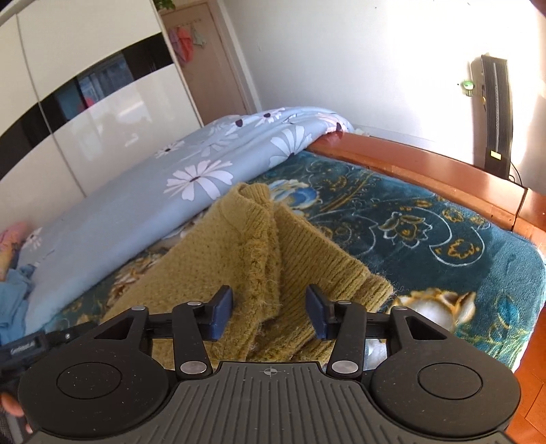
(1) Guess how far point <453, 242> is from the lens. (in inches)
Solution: It's about 11.3 in away.
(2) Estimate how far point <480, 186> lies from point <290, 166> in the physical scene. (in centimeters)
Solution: Looks like 44.7 cm.
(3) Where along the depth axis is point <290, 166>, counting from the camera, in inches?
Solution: Around 24.9 in.
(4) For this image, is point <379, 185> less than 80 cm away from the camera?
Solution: Yes.
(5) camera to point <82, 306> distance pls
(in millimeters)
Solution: Close to 458 mm.
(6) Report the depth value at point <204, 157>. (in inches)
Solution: Somewhere near 28.9 in.
